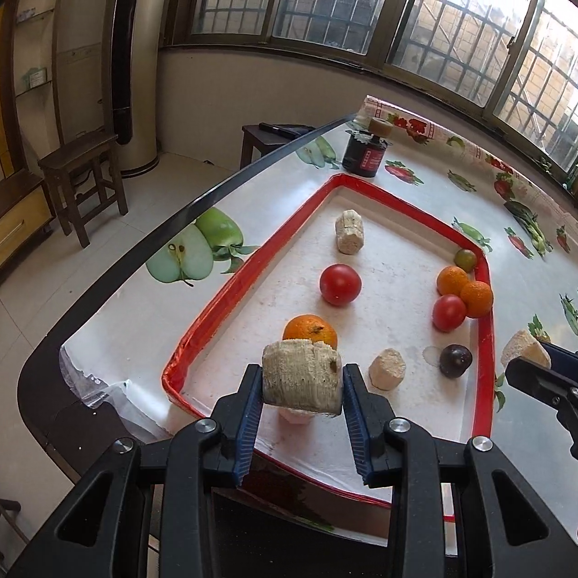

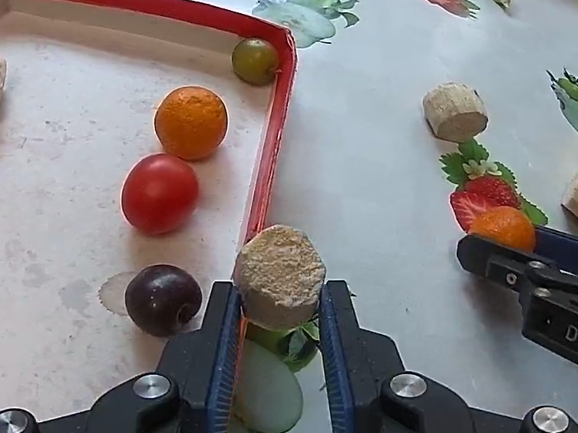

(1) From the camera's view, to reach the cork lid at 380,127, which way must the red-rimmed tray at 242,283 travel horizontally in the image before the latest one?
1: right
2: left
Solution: 1: right
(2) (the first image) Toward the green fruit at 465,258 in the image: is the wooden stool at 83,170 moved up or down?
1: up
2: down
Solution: 2: down
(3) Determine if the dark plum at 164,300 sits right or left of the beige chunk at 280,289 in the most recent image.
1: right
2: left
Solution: 2: left
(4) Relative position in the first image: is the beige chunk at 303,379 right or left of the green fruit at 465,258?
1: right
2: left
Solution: 2: left
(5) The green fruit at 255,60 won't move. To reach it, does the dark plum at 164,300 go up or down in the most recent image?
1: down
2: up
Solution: 2: up
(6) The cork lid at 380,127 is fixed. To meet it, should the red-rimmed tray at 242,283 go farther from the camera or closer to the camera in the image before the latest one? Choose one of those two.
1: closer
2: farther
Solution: 2: farther
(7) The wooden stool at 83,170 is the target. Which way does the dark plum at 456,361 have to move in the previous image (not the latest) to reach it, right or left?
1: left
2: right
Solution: 1: left
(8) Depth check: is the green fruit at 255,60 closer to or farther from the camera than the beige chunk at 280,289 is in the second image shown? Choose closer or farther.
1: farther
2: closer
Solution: 1: farther
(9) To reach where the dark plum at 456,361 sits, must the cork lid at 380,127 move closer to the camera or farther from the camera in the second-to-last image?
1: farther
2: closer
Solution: 2: closer
